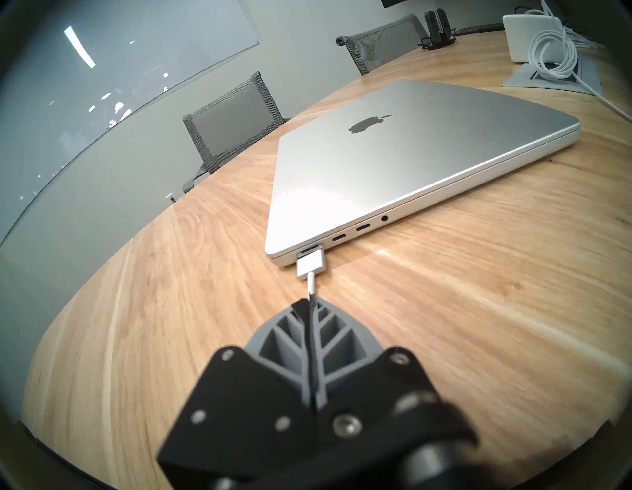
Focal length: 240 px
greater camera distance (point [476, 38], the port at [309, 249]): point [476, 38]
more remote of point [204, 127] and point [460, 361]: point [204, 127]
front-most of point [94, 128], point [190, 268]: point [190, 268]
d(the port at [309, 249], point [460, 361]): 9.8 cm
point [215, 257] depth value: 21.1 cm
measured depth of point [211, 273]: 19.4 cm
point [215, 257] to point [211, 273] dist: 2.1 cm
